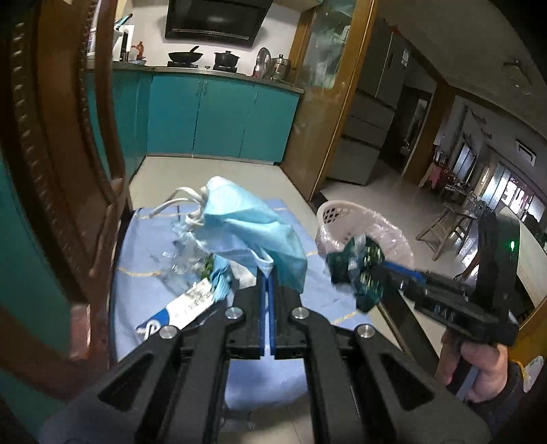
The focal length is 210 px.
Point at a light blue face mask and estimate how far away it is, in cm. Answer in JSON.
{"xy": [232, 224], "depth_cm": 11.3}
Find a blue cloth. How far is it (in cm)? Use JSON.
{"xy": [266, 381], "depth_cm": 20.9}
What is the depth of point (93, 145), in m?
0.200
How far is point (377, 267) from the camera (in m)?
0.182
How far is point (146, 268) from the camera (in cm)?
30.5
